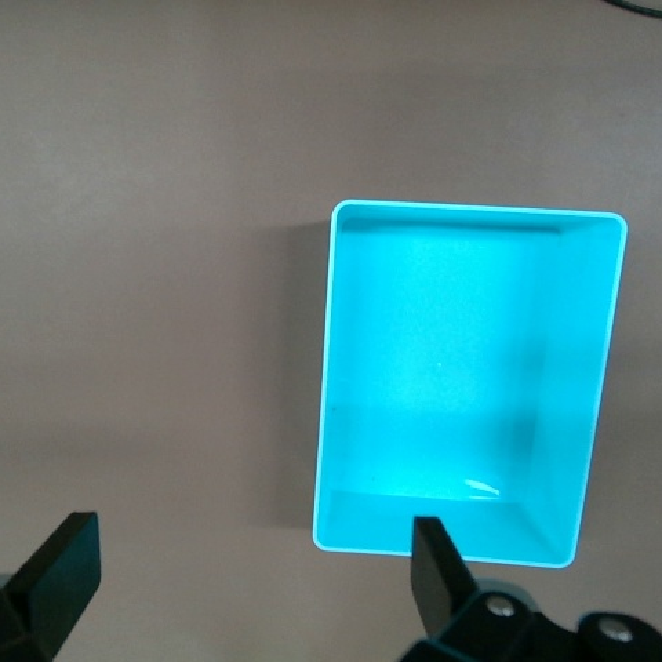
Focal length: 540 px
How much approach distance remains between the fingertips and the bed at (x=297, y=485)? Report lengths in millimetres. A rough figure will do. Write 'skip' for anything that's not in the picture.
skip

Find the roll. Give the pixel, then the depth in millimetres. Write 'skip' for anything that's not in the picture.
skip

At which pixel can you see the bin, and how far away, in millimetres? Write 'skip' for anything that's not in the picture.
(x=457, y=359), 553 mm

